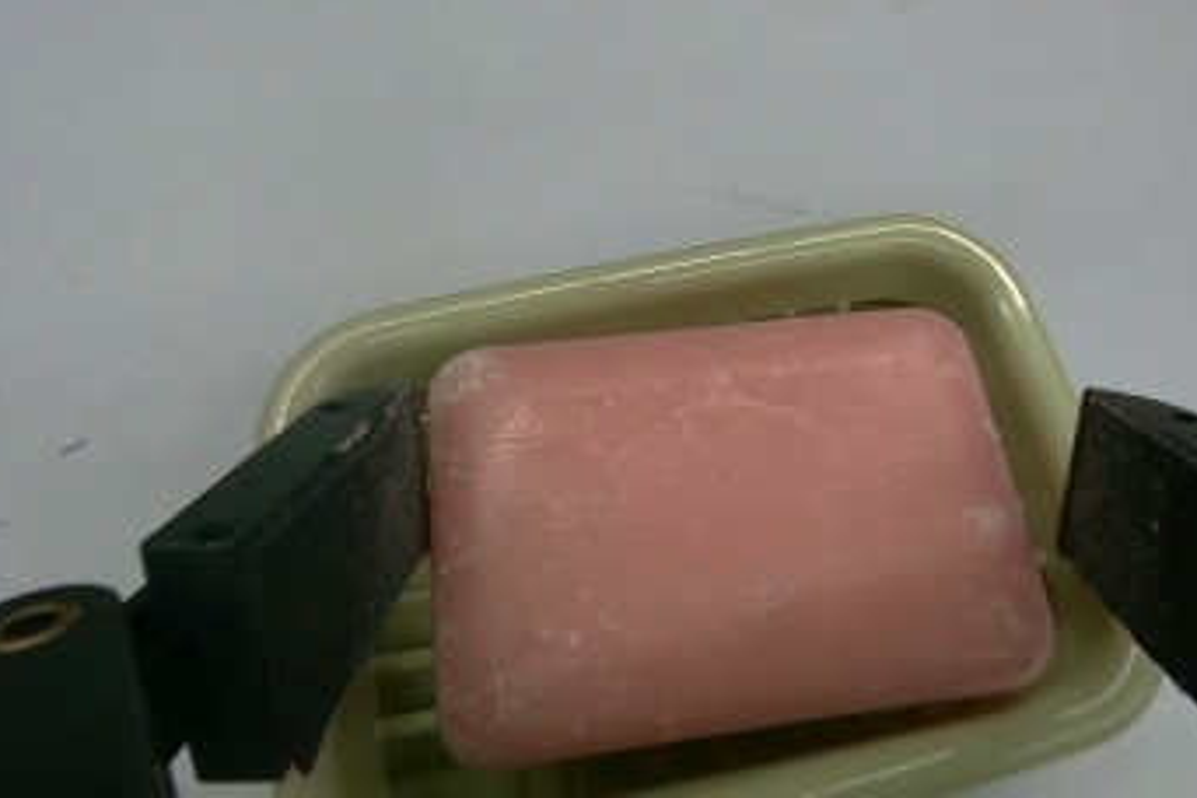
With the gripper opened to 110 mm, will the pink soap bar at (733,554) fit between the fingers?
yes

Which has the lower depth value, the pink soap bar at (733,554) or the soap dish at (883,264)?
The pink soap bar, by the look of it.

